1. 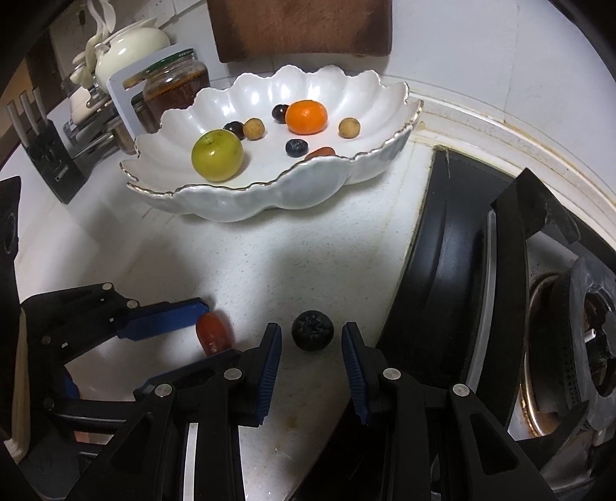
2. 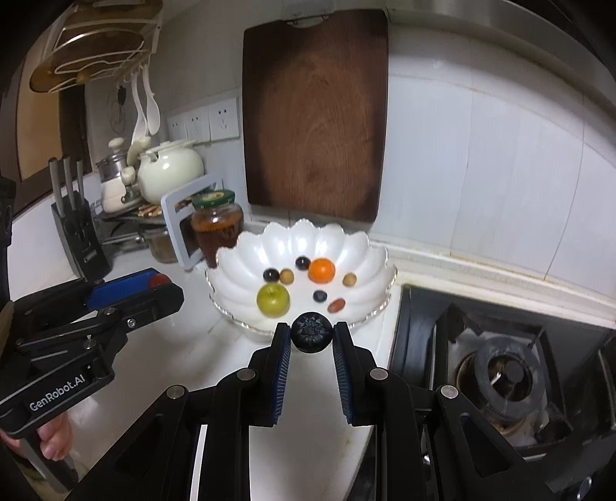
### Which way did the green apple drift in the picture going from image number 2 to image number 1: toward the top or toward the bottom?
toward the top

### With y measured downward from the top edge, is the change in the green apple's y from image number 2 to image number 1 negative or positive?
negative

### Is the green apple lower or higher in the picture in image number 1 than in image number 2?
higher

